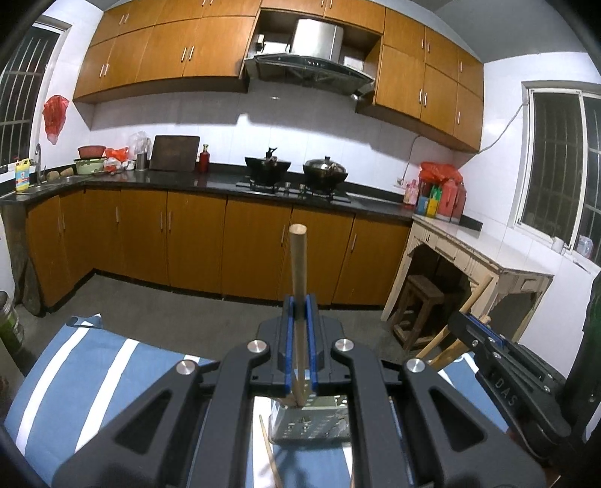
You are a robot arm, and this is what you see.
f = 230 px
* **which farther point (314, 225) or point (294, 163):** point (294, 163)
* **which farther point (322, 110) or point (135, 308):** point (322, 110)
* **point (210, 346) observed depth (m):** 1.10
